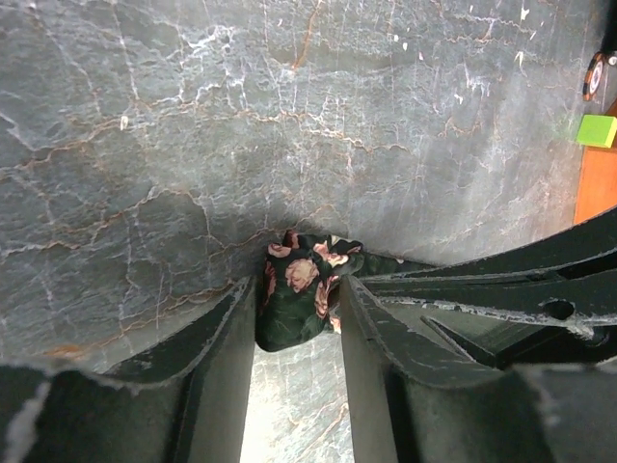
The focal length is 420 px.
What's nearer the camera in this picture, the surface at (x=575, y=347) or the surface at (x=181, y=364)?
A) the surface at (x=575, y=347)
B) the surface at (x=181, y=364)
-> B
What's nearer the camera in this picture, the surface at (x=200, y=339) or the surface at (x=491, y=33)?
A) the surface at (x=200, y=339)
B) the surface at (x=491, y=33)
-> A
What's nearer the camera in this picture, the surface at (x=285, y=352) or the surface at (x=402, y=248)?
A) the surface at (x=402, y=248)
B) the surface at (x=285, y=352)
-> B
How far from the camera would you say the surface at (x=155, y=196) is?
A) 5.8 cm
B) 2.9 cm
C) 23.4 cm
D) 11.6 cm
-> D
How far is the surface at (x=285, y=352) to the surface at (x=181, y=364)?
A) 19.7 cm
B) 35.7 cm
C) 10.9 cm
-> C
